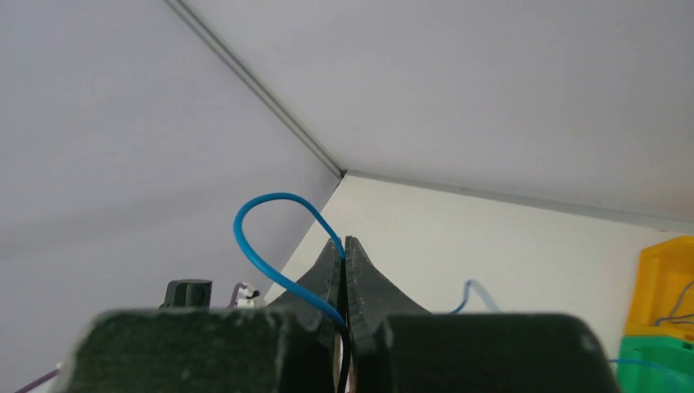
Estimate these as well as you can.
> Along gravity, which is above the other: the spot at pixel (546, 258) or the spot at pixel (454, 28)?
the spot at pixel (454, 28)
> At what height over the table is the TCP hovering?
46.0 cm
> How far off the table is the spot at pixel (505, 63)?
29.3 cm
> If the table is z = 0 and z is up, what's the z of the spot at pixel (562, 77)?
26.3 cm
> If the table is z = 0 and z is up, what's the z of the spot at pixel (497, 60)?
29.8 cm
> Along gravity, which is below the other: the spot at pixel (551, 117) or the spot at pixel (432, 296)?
the spot at pixel (432, 296)
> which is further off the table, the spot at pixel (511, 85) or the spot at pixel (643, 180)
the spot at pixel (511, 85)
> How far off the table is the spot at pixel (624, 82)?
24.8 cm
